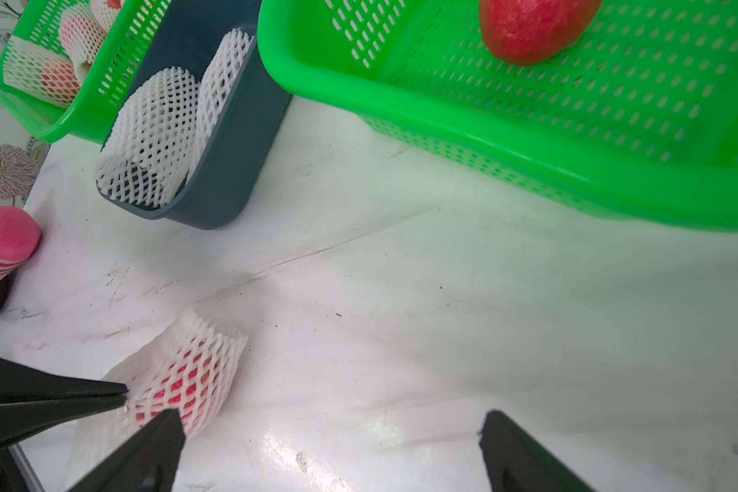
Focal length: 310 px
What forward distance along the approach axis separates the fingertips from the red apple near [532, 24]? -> Around 13.5 centimetres to go.
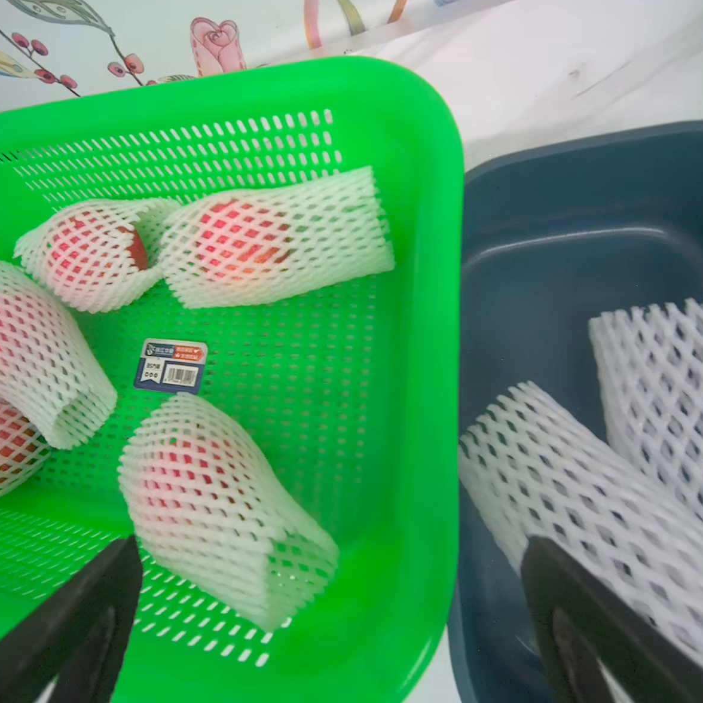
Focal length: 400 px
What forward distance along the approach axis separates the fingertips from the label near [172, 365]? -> Around 17.9 centimetres to go.
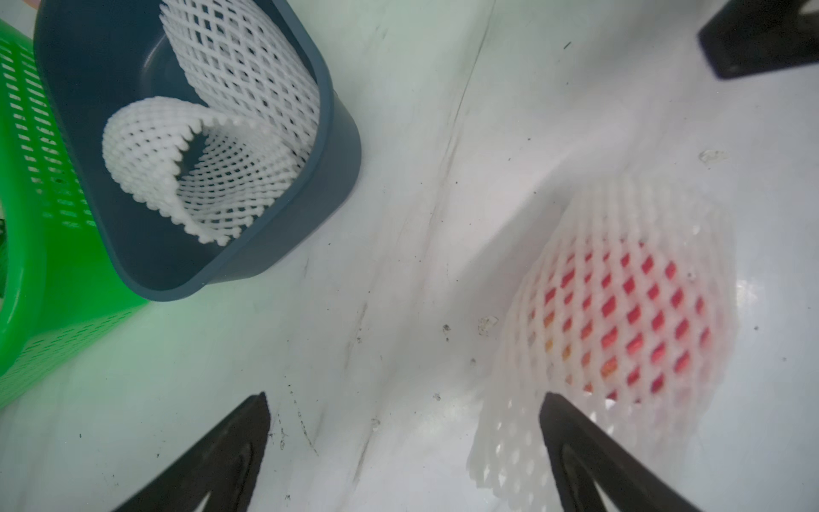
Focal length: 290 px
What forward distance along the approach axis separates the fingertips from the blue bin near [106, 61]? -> Around 20.8 centimetres to go.
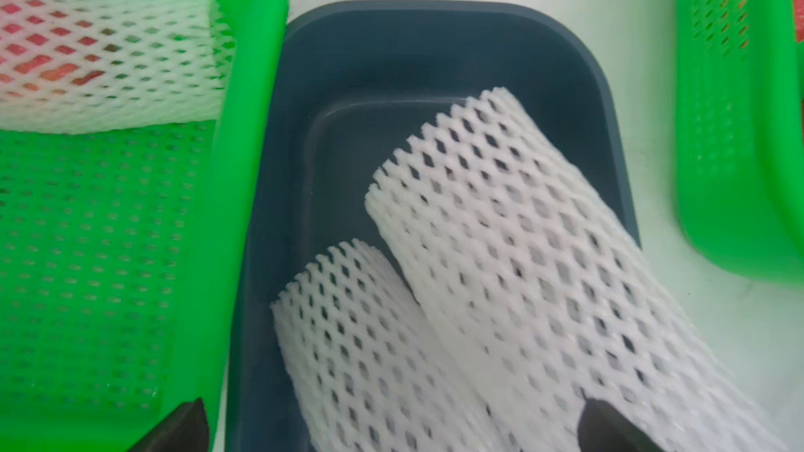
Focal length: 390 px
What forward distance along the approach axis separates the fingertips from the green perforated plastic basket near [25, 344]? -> Around 8.0 centimetres to go.
